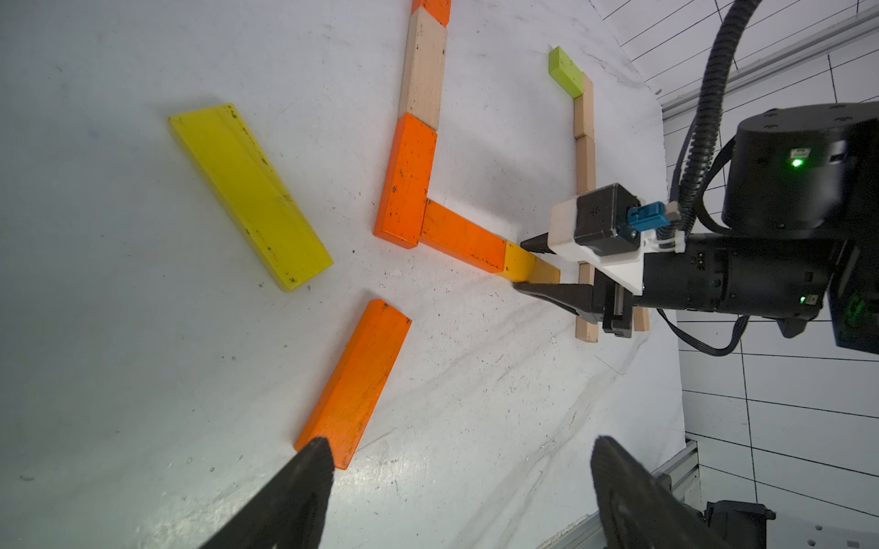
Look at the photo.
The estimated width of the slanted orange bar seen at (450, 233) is 1.3 inches.
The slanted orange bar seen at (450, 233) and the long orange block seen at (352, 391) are 4.9 inches apart.
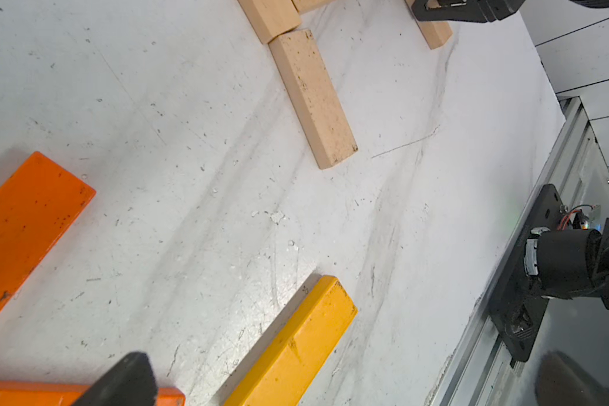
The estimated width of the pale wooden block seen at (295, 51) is 1.3 inches.
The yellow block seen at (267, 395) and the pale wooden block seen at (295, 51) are 7.5 inches apart.
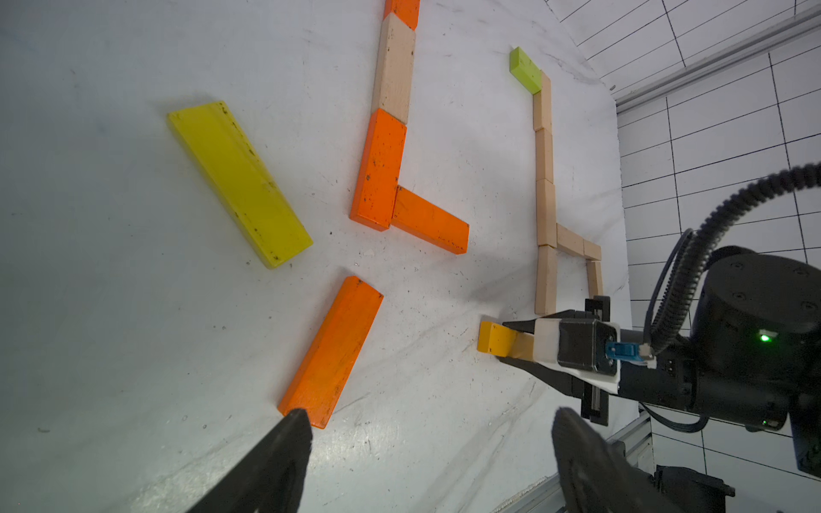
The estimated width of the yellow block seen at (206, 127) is 1.1 inches.
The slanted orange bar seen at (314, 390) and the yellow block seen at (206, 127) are 5.9 inches apart.
